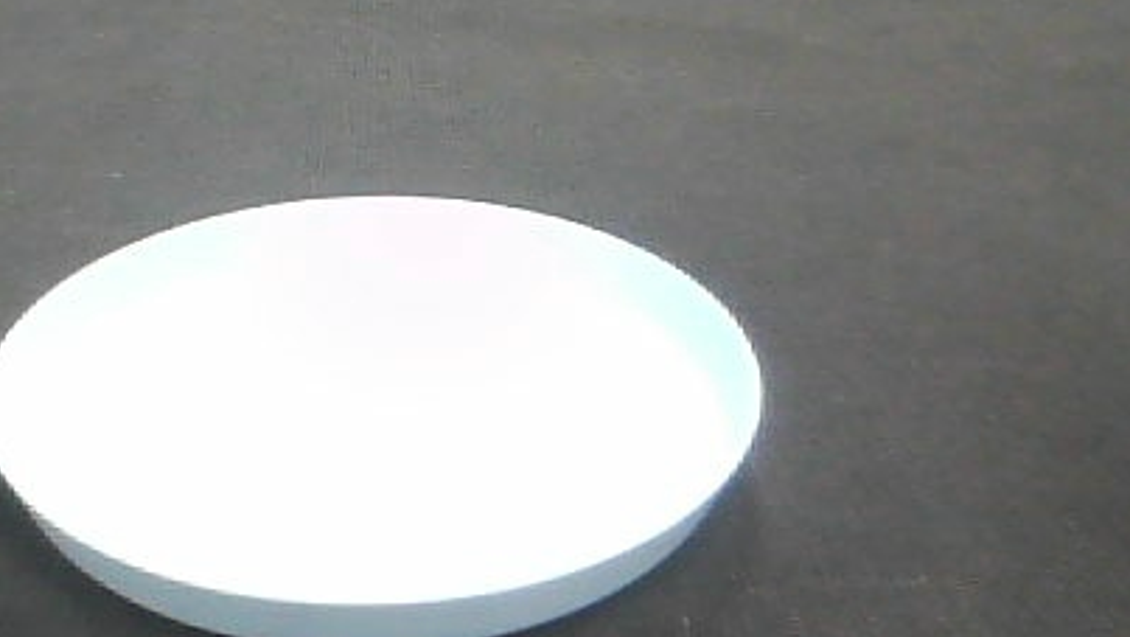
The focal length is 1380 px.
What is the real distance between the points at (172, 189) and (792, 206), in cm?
21.5
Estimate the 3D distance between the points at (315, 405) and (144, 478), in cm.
4.8
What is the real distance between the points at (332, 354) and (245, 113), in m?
0.212
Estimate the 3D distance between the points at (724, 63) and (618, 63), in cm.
4.7
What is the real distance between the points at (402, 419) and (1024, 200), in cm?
25.8
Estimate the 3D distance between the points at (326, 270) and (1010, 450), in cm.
19.3
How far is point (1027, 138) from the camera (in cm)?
52.4
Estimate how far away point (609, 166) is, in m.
0.510
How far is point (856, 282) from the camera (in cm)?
41.7
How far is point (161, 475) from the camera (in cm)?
32.0
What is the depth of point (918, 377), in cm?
36.7
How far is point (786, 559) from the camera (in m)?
0.296
